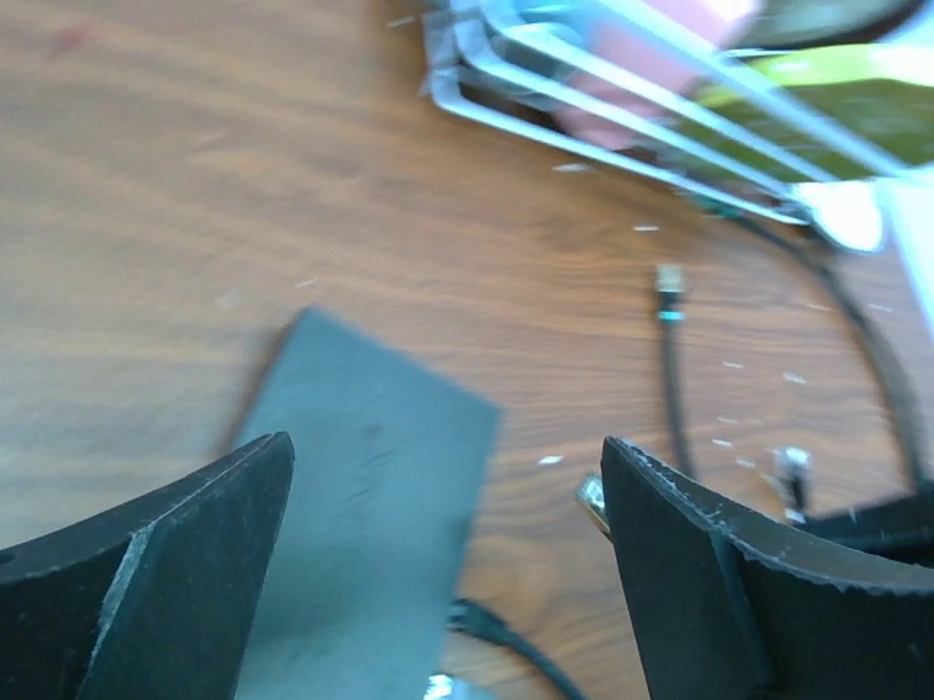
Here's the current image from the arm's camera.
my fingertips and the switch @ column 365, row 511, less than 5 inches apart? yep
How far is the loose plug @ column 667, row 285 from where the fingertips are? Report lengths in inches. 11.3 inches away.
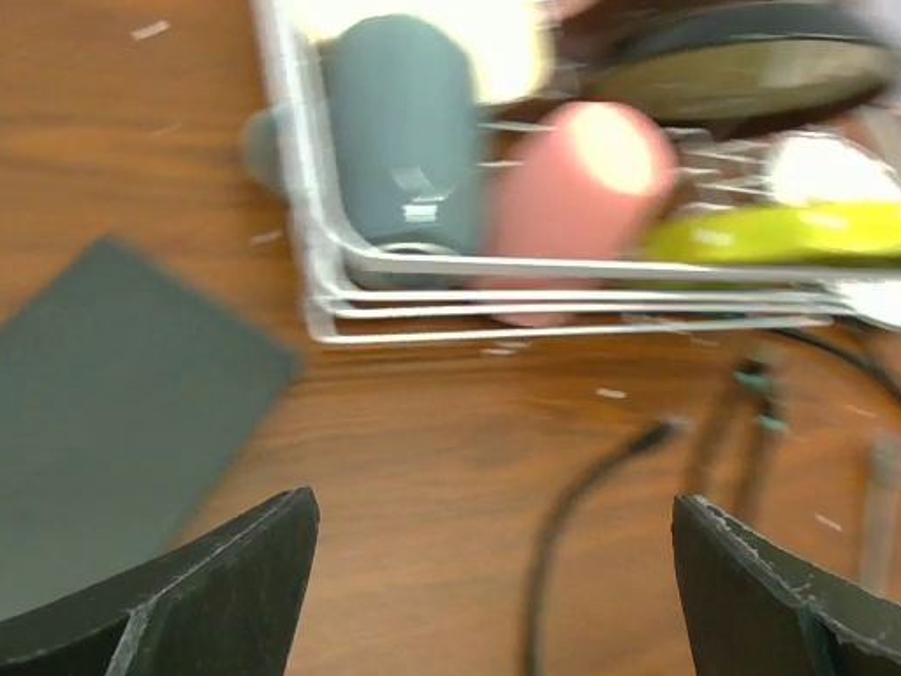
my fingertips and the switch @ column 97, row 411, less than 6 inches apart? nope
